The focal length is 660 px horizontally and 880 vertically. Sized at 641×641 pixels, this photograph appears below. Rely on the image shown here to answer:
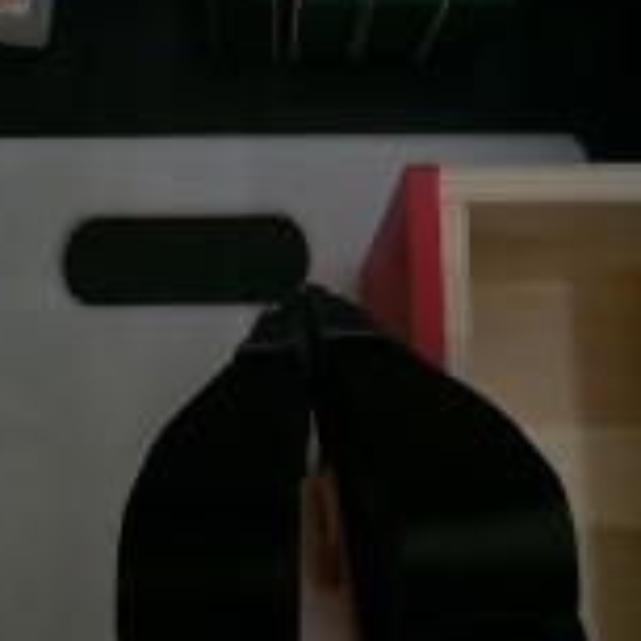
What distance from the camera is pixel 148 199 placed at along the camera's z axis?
209mm

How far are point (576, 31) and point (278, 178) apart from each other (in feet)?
0.366

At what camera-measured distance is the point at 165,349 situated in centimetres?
20.6

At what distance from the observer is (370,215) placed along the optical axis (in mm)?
214

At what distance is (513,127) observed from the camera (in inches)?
8.78

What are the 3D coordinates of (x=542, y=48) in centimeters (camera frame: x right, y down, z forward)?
(7.7, -7.1, 22.7)

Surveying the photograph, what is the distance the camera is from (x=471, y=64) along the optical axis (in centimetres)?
22.2

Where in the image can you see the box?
[638, 337]

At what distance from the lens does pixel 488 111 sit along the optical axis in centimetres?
22.3

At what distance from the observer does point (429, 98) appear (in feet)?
0.725

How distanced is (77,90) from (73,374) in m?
0.071

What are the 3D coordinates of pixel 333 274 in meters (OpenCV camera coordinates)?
(0.004, -0.011, 0.212)

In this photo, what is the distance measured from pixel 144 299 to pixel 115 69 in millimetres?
60

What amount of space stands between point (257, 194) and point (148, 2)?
64mm

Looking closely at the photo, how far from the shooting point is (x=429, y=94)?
22.1 centimetres
